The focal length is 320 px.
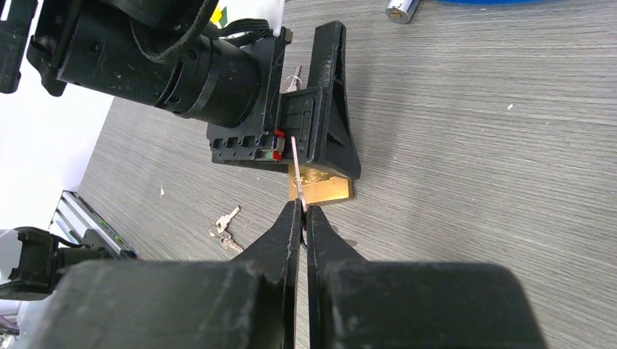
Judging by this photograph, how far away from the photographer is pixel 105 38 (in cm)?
15.0

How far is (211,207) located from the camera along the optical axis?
0.396 metres

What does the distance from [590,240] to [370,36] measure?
246 millimetres

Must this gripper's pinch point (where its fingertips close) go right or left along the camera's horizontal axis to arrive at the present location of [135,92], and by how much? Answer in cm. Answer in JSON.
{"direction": "left", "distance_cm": 9.4}

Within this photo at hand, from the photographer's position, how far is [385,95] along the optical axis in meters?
0.291

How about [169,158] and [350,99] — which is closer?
[350,99]

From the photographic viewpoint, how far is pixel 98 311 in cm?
3.1

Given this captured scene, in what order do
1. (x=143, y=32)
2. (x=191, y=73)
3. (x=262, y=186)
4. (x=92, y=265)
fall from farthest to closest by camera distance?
(x=262, y=186), (x=191, y=73), (x=143, y=32), (x=92, y=265)

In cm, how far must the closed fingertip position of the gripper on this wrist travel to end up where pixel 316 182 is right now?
14.3

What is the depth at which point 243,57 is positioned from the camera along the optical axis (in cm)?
20.8

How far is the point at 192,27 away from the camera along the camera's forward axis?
0.501ft

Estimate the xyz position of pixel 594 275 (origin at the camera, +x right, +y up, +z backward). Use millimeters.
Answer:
(166, -59, -182)

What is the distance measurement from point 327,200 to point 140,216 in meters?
0.352

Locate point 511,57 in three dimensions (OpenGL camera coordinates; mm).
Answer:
(153, 89, -236)

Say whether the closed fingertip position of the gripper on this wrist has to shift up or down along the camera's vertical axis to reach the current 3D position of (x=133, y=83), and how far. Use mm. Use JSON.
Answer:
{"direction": "up", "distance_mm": 66}

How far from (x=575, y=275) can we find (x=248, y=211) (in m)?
0.287

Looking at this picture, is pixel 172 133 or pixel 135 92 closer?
pixel 135 92

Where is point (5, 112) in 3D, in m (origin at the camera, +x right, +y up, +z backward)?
(-0.582, 0.121, -0.595)

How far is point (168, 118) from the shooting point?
1.678 feet

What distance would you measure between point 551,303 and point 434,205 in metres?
0.092

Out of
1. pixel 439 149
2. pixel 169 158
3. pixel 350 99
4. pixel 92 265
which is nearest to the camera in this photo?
pixel 92 265

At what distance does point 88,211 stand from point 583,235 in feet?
2.394

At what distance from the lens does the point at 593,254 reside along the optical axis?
185 mm

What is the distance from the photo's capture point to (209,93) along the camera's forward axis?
0.193 meters

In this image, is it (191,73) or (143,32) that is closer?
(143,32)

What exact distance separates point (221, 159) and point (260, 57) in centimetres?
8.3

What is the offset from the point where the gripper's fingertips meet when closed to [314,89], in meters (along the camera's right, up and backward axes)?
(0.006, 0.073, -0.055)
